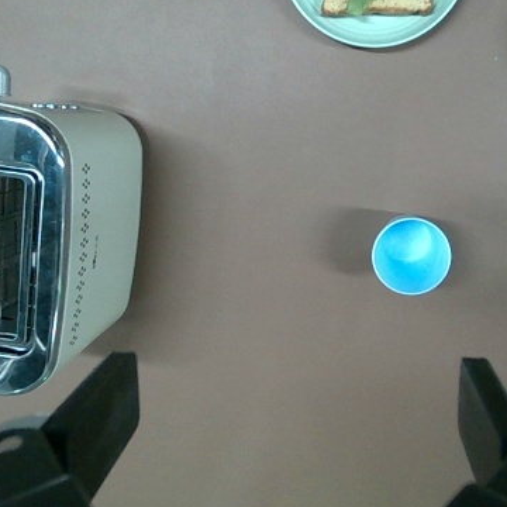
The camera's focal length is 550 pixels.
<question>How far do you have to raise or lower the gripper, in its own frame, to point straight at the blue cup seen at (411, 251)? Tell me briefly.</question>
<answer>Move 5.3 centimeters down.</answer>
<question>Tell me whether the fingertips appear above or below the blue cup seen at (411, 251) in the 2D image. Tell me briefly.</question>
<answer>In the 2D image, the fingertips are below the blue cup seen at (411, 251).</answer>
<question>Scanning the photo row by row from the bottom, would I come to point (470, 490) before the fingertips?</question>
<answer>Yes.</answer>
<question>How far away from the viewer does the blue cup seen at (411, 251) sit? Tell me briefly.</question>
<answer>Estimated at 60.0 centimeters.</answer>
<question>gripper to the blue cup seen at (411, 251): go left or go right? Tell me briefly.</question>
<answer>Easy: right.</answer>
